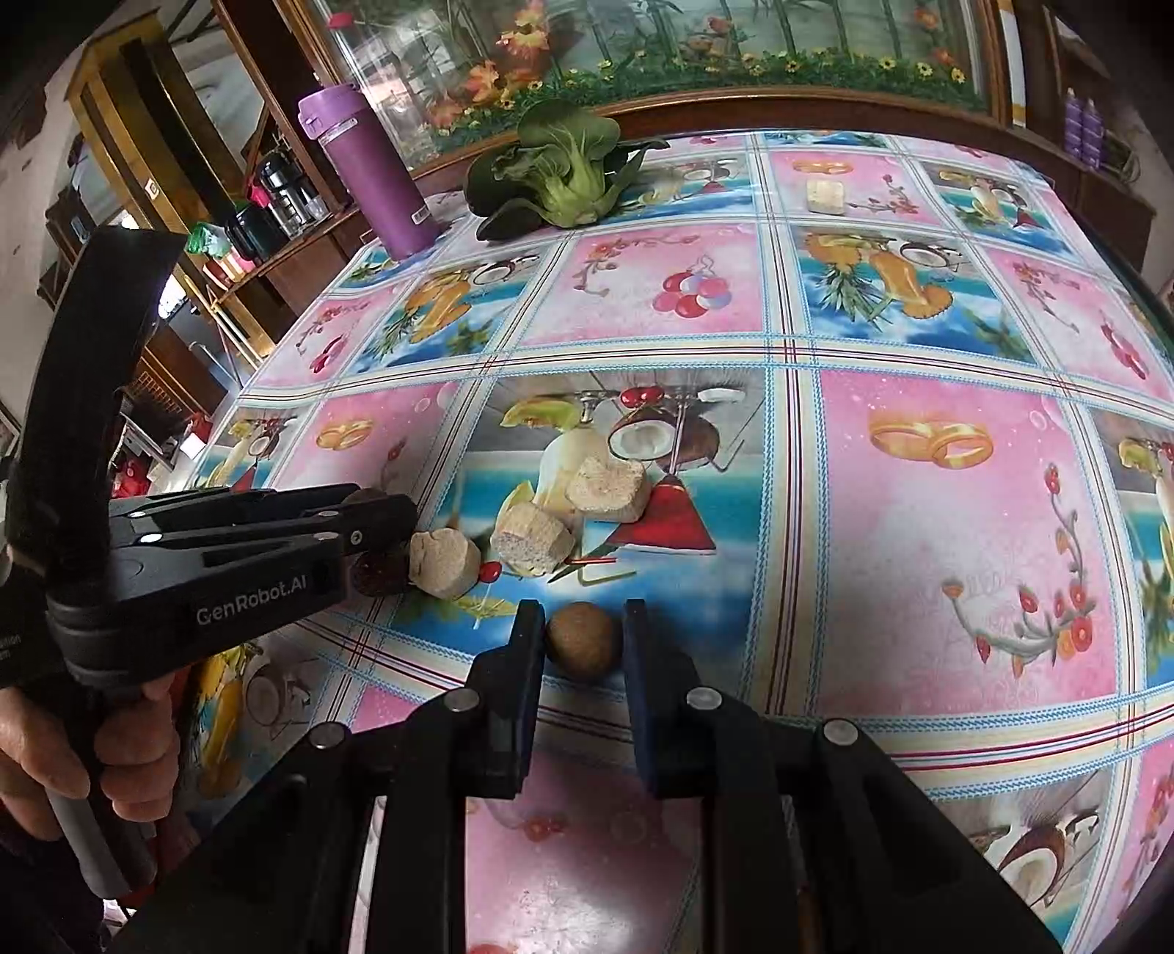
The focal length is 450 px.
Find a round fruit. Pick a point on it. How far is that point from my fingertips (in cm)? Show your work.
Where the fingertips would meet: pixel (585, 621), depth ≈ 12.9 cm
Round fruit: pixel (584, 641), depth ≈ 10.8 cm
Forward = object depth - fingertip depth = 10.8 - 12.9 = -2.1 cm
Right of the fingertips ≈ -0.1 cm
Down from the fingertips ≈ -0.1 cm
Straight-line distance = sqrt(forward^2 + right^2 + down^2) = sqrt((-2.1)^2 + (-0.1)^2 + (-0.1)^2) = 2.1 cm
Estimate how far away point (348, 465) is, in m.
0.218
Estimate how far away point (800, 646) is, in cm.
10.9
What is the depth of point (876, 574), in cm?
11.1
